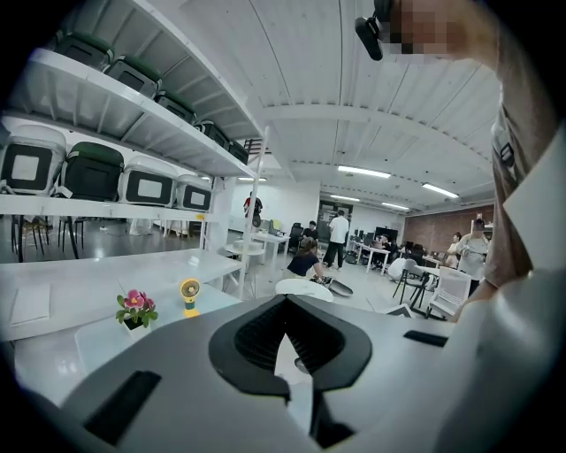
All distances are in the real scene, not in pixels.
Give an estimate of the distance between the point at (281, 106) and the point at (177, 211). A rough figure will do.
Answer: 8 feet.
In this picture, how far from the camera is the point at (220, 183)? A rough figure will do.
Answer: 5 feet.
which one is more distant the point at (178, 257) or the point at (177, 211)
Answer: The point at (178, 257).
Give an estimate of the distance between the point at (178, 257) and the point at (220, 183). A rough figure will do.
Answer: 3 feet.
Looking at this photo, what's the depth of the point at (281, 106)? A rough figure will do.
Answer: 6 feet.
